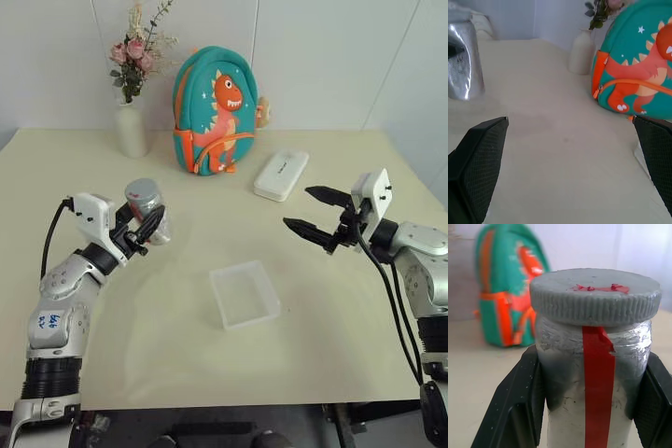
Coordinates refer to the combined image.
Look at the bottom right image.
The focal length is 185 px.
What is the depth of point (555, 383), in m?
0.069
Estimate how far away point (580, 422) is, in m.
0.072
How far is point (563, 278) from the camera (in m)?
0.070
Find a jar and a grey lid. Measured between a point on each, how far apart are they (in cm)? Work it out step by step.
Jar: pixel (595, 378), depth ~ 6.2 cm
Grey lid: pixel (594, 294), depth ~ 5.5 cm
Difference across the image ~ 2.7 cm
Depth difference = 6.2 - 5.5 = 0.7 cm
Total distance = sqrt(difference across the image**2 + depth difference**2) = sqrt(2.7**2 + 0.7**2) = 2.8 cm
